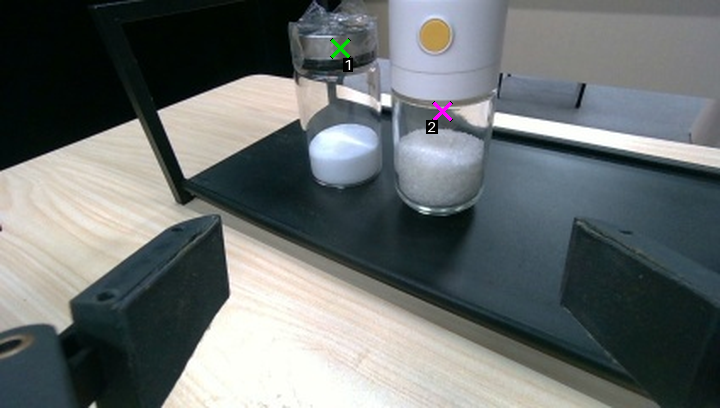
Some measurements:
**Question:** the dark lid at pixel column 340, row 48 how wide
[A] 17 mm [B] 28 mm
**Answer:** B

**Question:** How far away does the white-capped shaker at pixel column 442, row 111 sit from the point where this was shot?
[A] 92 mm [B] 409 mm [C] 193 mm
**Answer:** C

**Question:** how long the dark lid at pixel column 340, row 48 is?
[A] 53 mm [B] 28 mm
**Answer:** A

